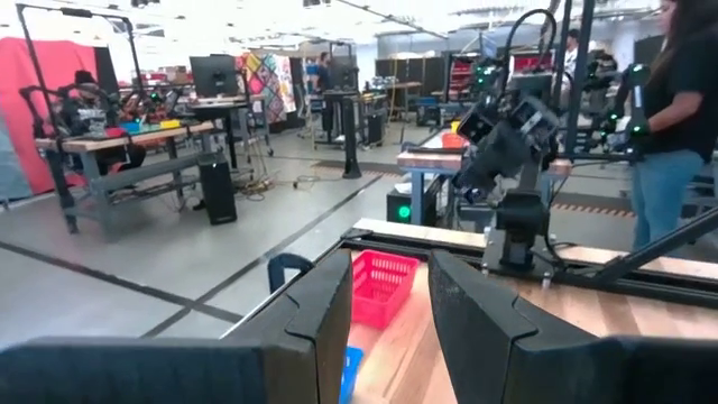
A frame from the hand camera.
(1) How distant is the spot at (490, 163) from the spot at (504, 130) in centimetres? Say it as you would aloud.
Solution: Five centimetres
(2) Give me the depth of the spot at (502, 117). I need it in centimetres. Say it as you would aloud.
Solution: Fifty-three centimetres
(3) What is the distance between the camera and the spot at (504, 130) in centimetres? Say it as you would aloud.
Solution: Forty-eight centimetres
(4) For my depth test, please say which of the spot at (334, 319) and the spot at (168, 240) is the farther object.
Solution: The spot at (168, 240)
